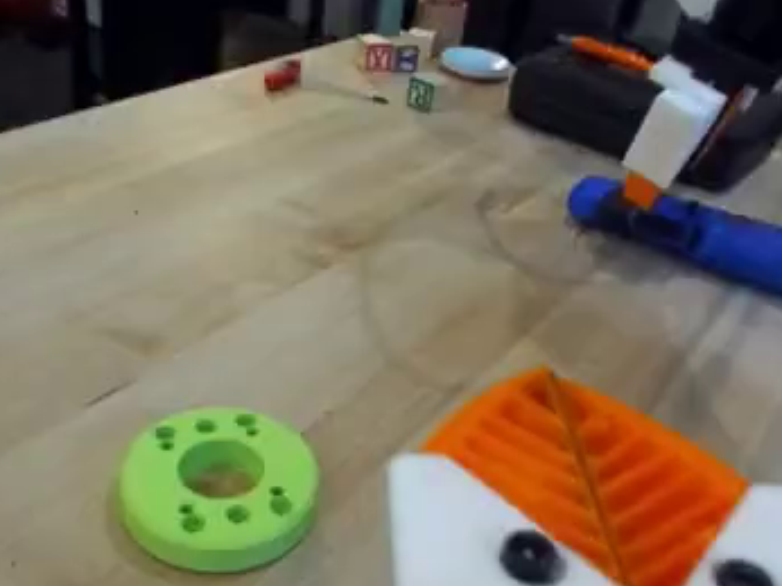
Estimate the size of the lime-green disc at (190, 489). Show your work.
True size ≈ 8.8 cm
Endpoints: (114, 489), (317, 489)
Size in the image = 317 − 114 = 203 px
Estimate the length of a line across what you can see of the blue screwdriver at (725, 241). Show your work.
True size ≈ 4.2 cm
Endpoints: (715, 271), (734, 216)
Size in the image = √((734 − 715)² + (271 − 216)²) = 58 px
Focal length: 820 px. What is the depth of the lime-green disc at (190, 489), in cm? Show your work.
Distance from the camera = focal length × true size / size in the image = 820 × 8.8 / 203 = 35.5 cm
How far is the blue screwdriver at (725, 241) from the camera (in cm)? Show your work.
Distance from the camera = focal length × true size / size in the image = 820 × 4.2 / 58 = 59.4 cm
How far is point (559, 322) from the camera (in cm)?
54.2
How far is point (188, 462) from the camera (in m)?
0.378
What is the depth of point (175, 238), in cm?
57.2
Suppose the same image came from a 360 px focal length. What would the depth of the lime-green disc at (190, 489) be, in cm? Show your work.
Distance from the camera = focal length × true size / size in the image = 360 × 8.8 / 203 = 15.6 cm
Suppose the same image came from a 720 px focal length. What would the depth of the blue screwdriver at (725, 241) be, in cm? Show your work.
Distance from the camera = focal length × true size / size in the image = 720 × 4.2 / 58 = 52.1 cm
